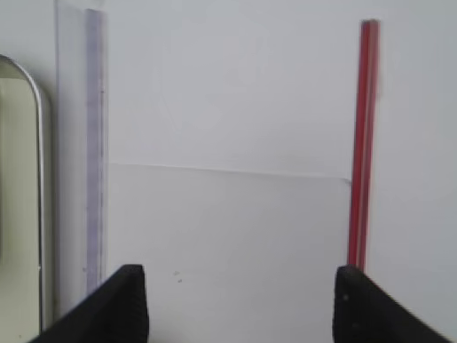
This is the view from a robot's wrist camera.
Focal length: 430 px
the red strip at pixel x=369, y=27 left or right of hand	right
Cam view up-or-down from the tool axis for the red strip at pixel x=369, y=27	up
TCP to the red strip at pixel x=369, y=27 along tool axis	16cm
